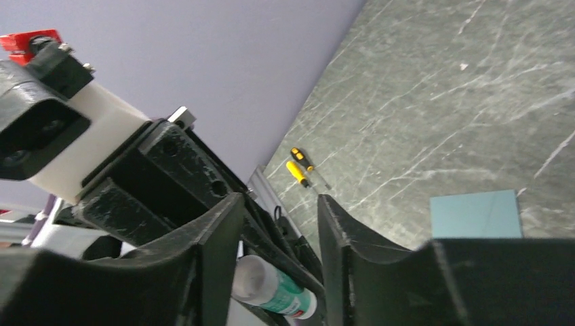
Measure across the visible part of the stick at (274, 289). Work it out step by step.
True size: about 1.8 cm
Endpoints: (268, 309), (281, 271)
Size in pixels = sqrt((281 - 268)^2 + (309 - 271)^2) = 40 px
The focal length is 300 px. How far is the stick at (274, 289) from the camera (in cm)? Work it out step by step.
Depth = focal length * true size / size in pixels = 300 * 1.8 / 40 = 13.5 cm
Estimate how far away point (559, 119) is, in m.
0.364
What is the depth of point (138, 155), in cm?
15.0
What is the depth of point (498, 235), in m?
0.376
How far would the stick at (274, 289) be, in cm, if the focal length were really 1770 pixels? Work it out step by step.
Depth = focal length * true size / size in pixels = 1770 * 1.8 / 40 = 79.7 cm
